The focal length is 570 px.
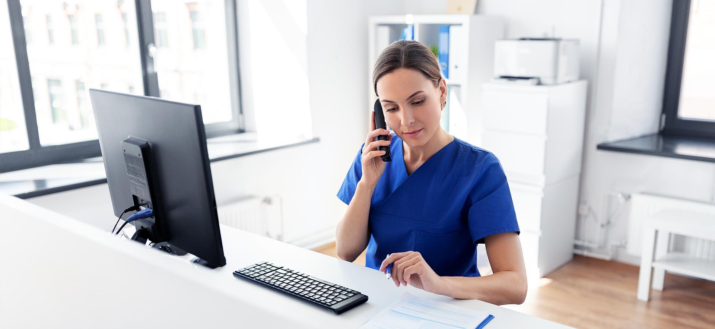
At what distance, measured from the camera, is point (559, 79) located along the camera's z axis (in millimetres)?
3268

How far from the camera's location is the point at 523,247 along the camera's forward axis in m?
3.49

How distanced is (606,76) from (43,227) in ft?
11.2

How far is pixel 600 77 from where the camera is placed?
3.54 m

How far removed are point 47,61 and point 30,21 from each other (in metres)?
0.20

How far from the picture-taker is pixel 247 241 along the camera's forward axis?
1.72 m

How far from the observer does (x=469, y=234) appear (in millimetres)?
1609

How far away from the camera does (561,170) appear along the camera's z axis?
3.45 metres

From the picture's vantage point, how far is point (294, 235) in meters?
3.76

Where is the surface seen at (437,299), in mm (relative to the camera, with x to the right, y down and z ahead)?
(176, 296, 1254)

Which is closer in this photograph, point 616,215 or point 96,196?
point 96,196

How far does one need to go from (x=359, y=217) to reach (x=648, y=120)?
9.44 ft

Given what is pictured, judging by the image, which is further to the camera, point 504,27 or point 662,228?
point 504,27

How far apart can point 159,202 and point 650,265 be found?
8.86 ft

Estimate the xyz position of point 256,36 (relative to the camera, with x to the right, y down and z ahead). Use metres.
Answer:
(-0.66, -0.83, 3.73)

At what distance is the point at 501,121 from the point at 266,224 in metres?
1.54

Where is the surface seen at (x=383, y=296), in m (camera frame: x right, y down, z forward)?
(0.06, 0.30, 1.29)

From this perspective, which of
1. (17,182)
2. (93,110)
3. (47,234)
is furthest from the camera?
(17,182)

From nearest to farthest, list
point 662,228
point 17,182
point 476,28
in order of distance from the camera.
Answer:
point 17,182 → point 662,228 → point 476,28

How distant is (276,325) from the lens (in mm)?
582

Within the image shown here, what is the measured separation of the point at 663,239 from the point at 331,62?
88.9 inches

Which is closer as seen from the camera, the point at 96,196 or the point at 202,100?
the point at 96,196

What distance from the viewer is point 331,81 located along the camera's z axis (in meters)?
3.87
